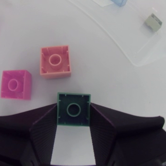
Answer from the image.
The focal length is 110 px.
How long would a straight line from the red brick at (16, 85) to the orange brick at (54, 62) be?
=> As the crow flies, the red brick at (16, 85) to the orange brick at (54, 62) is 5.0 centimeters.
Camera-to-point (100, 60) range?
=> In this image, the depth of point (100, 60) is roughly 13.3 centimeters.
How far do you reckon point (100, 60) is from the green brick at (73, 109)?
=> The 3D distance between point (100, 60) and the green brick at (73, 109) comes to 7.3 centimeters.
What's the camera depth reading for the green brick at (73, 109)?
=> The distance from the camera to the green brick at (73, 109) is 9.7 centimeters.
Please determine how far apart point (16, 7) and point (87, 137) are.
=> Point (87, 137) lies at a distance from point (16, 7) of about 25.8 centimeters.
Distance of the red brick at (16, 85) from the lens?
=> The distance from the camera to the red brick at (16, 85) is 9.8 centimeters.
How far does the camera sit from the orange brick at (54, 62)?
=> The orange brick at (54, 62) is at a depth of 10.9 centimeters.
